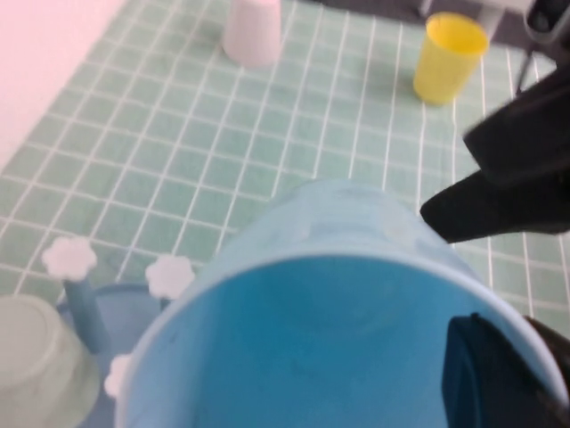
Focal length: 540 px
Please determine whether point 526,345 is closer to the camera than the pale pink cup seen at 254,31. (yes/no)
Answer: Yes.
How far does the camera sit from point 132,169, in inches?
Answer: 22.6 in or so.
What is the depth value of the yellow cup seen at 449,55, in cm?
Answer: The yellow cup seen at 449,55 sits about 65.7 cm away.
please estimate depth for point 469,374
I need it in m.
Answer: It's about 0.097 m away.
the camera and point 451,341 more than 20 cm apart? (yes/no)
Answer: No.
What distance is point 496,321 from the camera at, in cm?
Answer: 10.6 cm.
